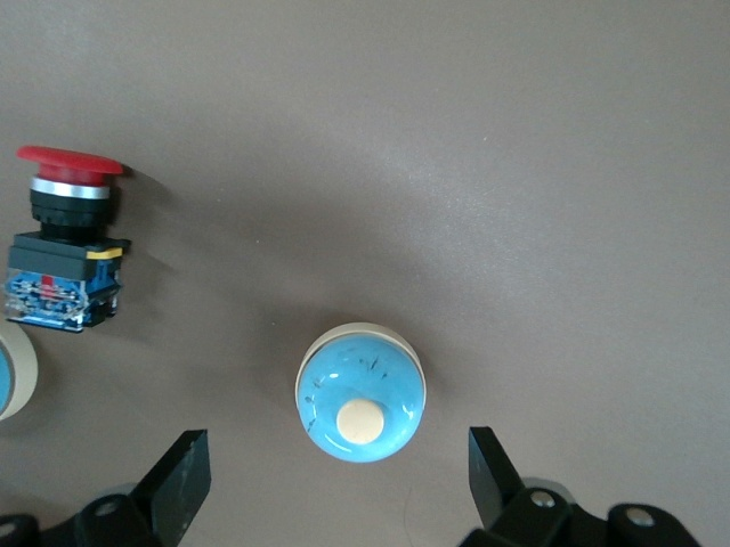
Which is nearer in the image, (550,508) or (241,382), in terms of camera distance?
(550,508)

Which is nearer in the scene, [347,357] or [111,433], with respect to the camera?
[347,357]

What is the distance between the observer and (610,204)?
0.213m

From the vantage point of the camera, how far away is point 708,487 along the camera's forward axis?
233mm

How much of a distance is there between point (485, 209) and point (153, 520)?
0.583 ft

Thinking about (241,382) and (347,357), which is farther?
(241,382)

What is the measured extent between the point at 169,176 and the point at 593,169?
203 mm

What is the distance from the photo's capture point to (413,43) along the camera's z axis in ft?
0.665

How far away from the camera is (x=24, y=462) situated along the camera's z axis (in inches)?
9.03

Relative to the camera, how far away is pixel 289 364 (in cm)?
22.3

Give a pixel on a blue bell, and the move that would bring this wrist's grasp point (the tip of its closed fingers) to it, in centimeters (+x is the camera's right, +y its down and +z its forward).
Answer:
[362, 393], offset (0.8, -1.0, 2.3)

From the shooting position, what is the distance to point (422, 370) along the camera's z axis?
0.224 m

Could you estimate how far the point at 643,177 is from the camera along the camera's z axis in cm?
21.1

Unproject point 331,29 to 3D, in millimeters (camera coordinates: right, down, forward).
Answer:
(-17, -113, 201)

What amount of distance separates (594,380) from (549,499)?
0.470 feet

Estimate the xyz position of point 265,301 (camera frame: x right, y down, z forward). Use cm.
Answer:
(-5.1, 1.3, 21.9)

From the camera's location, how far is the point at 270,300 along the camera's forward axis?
219 mm

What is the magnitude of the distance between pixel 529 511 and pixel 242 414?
163 millimetres
